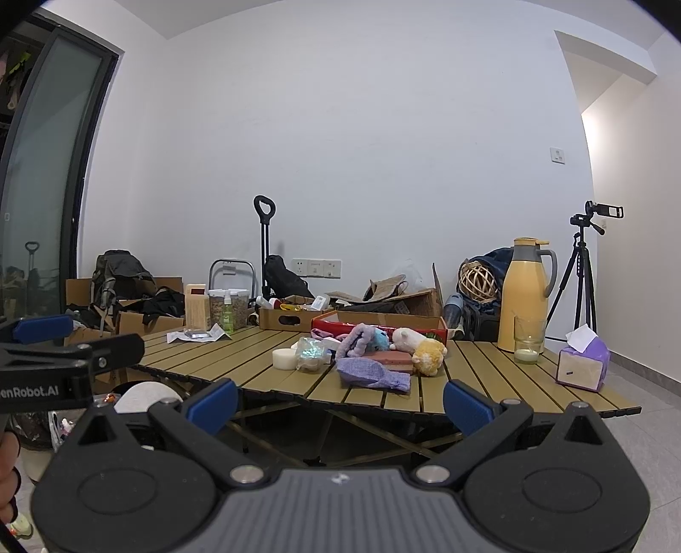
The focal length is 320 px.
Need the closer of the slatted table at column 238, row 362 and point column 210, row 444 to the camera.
point column 210, row 444
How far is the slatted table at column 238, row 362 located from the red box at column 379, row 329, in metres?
0.301
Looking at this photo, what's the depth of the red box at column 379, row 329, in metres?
0.650
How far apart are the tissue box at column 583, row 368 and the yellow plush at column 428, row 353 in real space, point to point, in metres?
0.311
